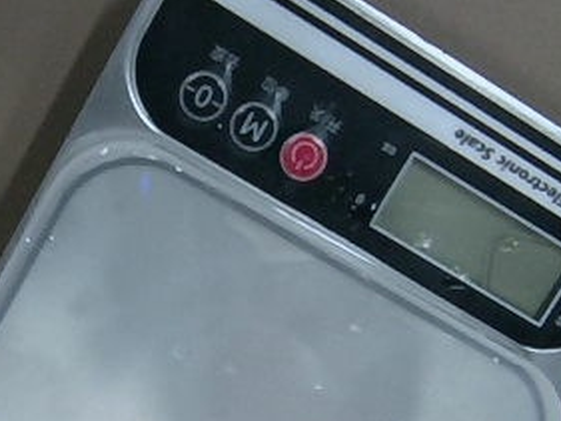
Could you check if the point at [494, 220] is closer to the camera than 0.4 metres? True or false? True.
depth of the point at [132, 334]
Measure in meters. 0.22 metres.
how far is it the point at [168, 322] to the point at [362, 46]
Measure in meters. 0.08 metres.
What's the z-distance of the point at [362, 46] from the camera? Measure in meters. 0.23 metres.
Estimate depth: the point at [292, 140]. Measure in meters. 0.23 metres.
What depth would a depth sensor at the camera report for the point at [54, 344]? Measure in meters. 0.21 metres.
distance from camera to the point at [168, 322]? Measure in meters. 0.22 metres.
